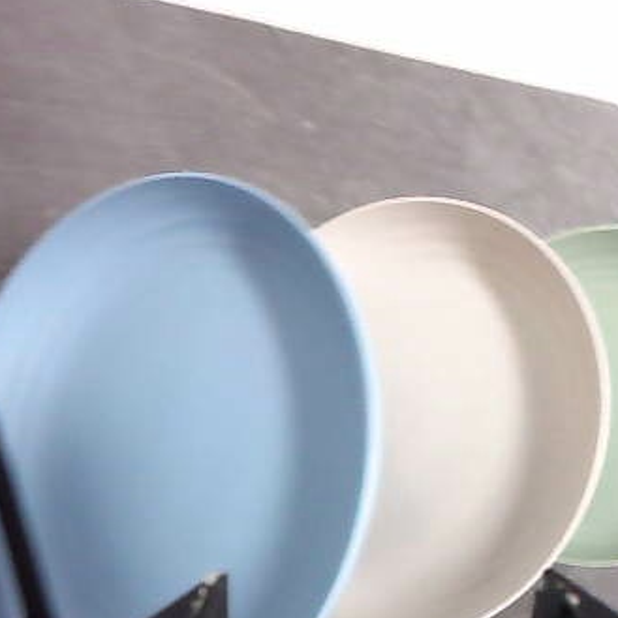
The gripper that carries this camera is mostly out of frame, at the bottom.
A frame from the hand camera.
Give the straight-line distance between the blue plate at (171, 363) and the tool tip. In centimeters, please.

22

